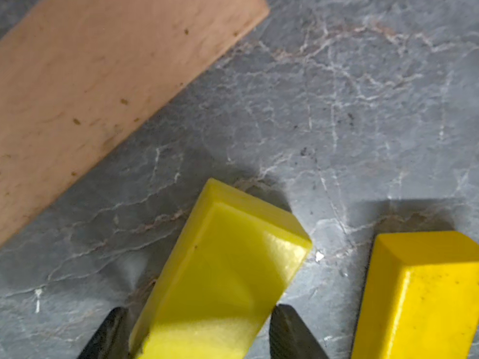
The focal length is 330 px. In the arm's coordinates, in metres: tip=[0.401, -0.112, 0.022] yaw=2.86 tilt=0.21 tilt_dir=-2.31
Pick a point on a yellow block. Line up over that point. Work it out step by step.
Yellow block: pixel (418, 319)
Spot straight below the gripper: (200, 328)
Offset right in the image ~ 0.062 m
Offset up in the image ~ 0.003 m
Image right, in the arm's axes = (cos(yaw), sin(yaw)) = (cos(2.86), sin(2.86)) = (-0.961, 0.278)
Image up, in the arm's axes = (-sin(yaw), cos(yaw)) = (-0.278, -0.961)
Move = offset right * image right + offset up * image up = 0.062 * (-0.961, 0.278) + 0.003 * (-0.278, -0.961) = (-0.060, 0.014) m
Goal = tip + move = (0.401, -0.112) + (-0.060, 0.014) = (0.341, -0.098) m
Distance to move = sqrt((-0.060)**2 + 0.014**2) = 0.062 m
Lined up already (within 0.02 m)? 0.062 >= 0.02, so no
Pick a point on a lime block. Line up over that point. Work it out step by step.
Lime block: pixel (216, 265)
Spot straight below the gripper: (200, 328)
Offset right in the image ~ 0.003 m
Offset up in the image ~ 0.026 m
Image right, in the arm's axes = (cos(yaw), sin(yaw)) = (cos(2.86), sin(2.86)) = (-0.961, 0.278)
Image up, in the arm's axes = (-sin(yaw), cos(yaw)) = (-0.278, -0.961)
Move = offset right * image right + offset up * image up = 0.003 * (-0.961, 0.278) + 0.026 * (-0.278, -0.961) = (-0.010, -0.024) m
Goal = tip + move = (0.401, -0.112) + (-0.010, -0.024) = (0.391, -0.136) m
Distance to move = sqrt((-0.010)**2 + (-0.024)**2) = 0.026 m
Lined up already (within 0.02 m)? 0.026 >= 0.02, so no
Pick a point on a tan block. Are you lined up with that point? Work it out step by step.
Tan block: pixel (67, 66)
Spot straight below the gripper: (200, 328)
Offset right in the image ~ -0.028 m
Offset up in the image ~ 0.070 m
Image right, in the arm's axes = (cos(yaw), sin(yaw)) = (cos(2.86), sin(2.86)) = (-0.961, 0.278)
Image up, in the arm's axes = (-sin(yaw), cos(yaw)) = (-0.278, -0.961)
Move = offset right * image right + offset up * image up = -0.028 * (-0.961, 0.278) + 0.070 * (-0.278, -0.961) = (0.007, -0.075) m
Goal = tip + move = (0.401, -0.112) + (0.007, -0.075) = (0.408, -0.187) m
Distance to move = sqrt(0.007**2 + (-0.075)**2) = 0.075 m
Lined up (within 0.02 m)? 0.075 >= 0.02, so no
